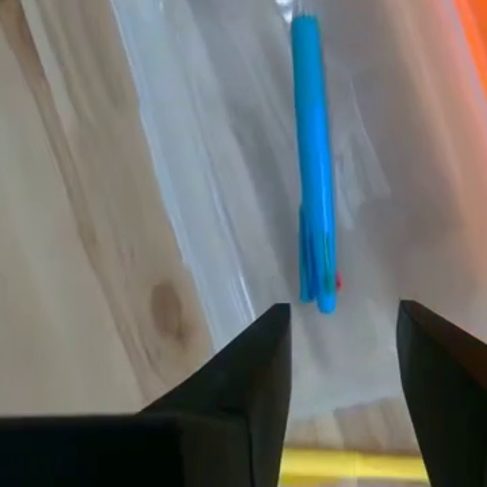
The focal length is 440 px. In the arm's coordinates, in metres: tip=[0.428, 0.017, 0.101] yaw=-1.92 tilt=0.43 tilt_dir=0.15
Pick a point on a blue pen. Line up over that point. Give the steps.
Blue pen: at (317, 252)
Where the gripper would land: (367, 286)
Gap right in the picture ~ -0.021 m
Gap up in the picture ~ 0.017 m
Picture right, in the arm's axes = (cos(yaw), sin(yaw)) = (cos(-1.92), sin(-1.92)) = (-0.342, -0.940)
Picture up, in the arm's axes = (-sin(yaw), cos(yaw)) = (0.940, -0.342)
Move = gap right * picture right + gap up * picture up = -0.021 * (-0.342, -0.940) + 0.017 * (0.940, -0.342) = (0.023, 0.014) m
Target = tip + move = (0.428, 0.017) + (0.023, 0.014) = (0.451, 0.031) m
Length of the move = sqrt(0.023**2 + 0.014**2) = 0.027 m
Lined up before the move (within 0.02 m)? 0.027 >= 0.02, so no
